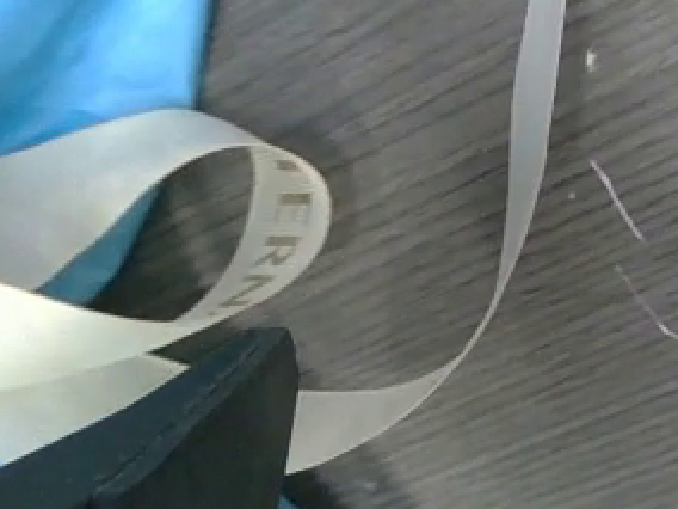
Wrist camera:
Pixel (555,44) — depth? Approx. 17.9 centimeters
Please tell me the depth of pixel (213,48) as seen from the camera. Approx. 20.6 centimeters
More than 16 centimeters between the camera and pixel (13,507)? No
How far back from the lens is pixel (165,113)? Approx. 19.4 centimeters
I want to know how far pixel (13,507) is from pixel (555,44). Approx. 12.4 centimeters
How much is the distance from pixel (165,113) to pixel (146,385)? Approx. 4.9 centimeters
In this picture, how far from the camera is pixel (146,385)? Approx. 18.1 centimeters
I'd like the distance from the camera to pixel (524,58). Approx. 18.2 centimeters
